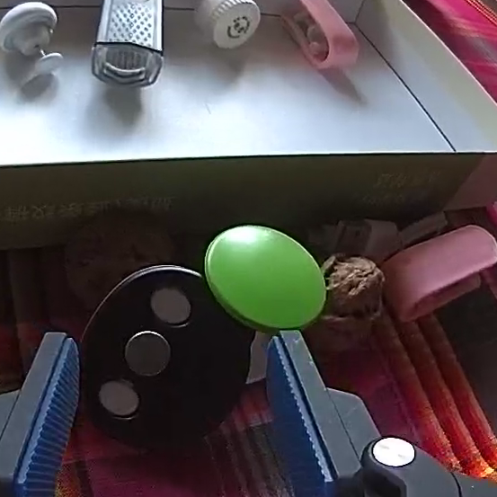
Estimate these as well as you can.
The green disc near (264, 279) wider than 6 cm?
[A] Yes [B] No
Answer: B
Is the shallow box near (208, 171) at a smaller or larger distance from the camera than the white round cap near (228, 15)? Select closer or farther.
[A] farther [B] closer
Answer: B
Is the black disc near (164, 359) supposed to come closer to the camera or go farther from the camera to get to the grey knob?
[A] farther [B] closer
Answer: A
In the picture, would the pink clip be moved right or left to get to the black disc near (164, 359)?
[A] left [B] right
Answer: A
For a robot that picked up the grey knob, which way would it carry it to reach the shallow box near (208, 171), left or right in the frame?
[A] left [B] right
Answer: B
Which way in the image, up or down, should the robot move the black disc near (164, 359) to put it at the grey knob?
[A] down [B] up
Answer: B
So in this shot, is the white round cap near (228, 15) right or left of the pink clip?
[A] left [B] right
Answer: A
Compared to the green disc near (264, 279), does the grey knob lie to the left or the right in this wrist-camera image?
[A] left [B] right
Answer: A
